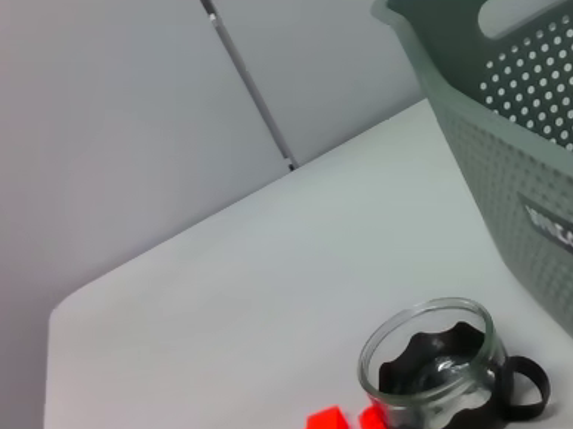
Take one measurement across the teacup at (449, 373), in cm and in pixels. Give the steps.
Physical span ≈ 7.0 cm
Edge pixels: (379, 408), (504, 347)
Span in the image = sqrt((504 - 379)^2 + (408 - 347)^2) = 139 px
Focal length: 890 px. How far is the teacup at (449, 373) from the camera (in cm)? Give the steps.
Depth = focal length * physical span / span in the image = 890 * 7.0 / 139 = 44.8 cm
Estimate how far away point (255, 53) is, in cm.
79.9
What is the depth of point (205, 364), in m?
0.62
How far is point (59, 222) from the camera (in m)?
0.78
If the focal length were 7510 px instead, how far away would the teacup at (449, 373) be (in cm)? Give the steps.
Depth = focal length * physical span / span in the image = 7510 * 7.0 / 139 = 378.2 cm
